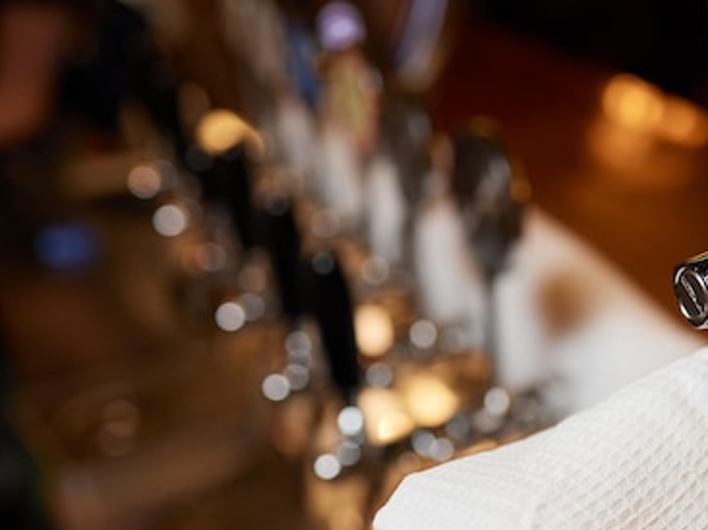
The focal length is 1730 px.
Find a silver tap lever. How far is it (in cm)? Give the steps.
Position in the image: (488, 206)
Opposite edges: (482, 118), (494, 362)
Apparent span = √((494 − 482)² + (362 − 118)²) = 244 px
Physical span ≈ 13.3 cm
Depth = focal length × physical span / apparent span = 1730 × 13.3 / 244 = 94.3 cm
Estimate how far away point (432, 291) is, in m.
1.060
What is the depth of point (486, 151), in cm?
93.2
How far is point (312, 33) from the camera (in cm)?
115.2
